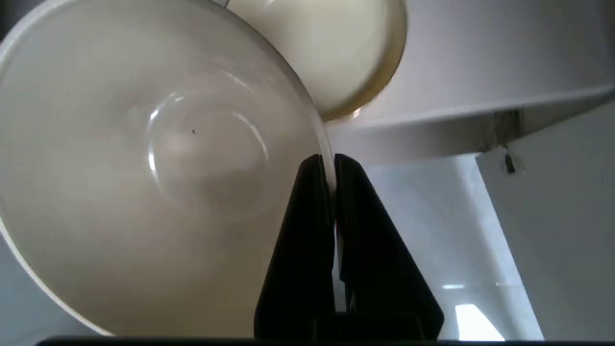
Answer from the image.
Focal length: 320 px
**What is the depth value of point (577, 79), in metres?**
0.244 metres

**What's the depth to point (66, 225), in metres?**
0.167 metres

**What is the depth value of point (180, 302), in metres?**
0.175 metres

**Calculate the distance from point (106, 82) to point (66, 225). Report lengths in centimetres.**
8.0 centimetres

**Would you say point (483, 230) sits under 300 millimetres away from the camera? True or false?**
false

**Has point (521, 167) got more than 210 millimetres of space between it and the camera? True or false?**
true

